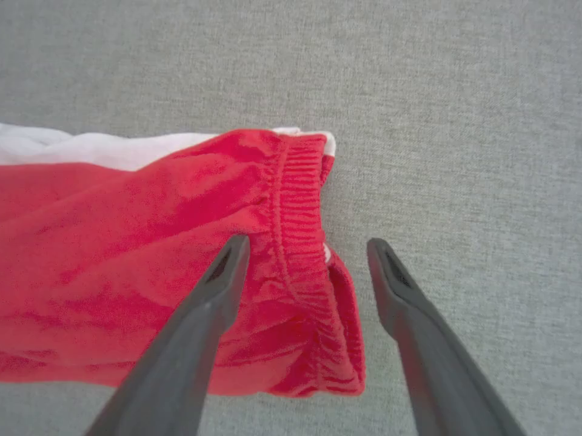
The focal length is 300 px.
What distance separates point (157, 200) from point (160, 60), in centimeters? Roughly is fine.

around 9 cm

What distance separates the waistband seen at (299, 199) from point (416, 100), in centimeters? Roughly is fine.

around 8 cm

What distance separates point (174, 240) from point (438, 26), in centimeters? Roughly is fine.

around 16 cm

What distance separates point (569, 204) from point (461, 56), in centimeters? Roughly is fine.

around 8 cm

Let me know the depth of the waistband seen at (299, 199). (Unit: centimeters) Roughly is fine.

around 11 cm

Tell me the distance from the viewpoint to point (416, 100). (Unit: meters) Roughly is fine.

around 0.14 m

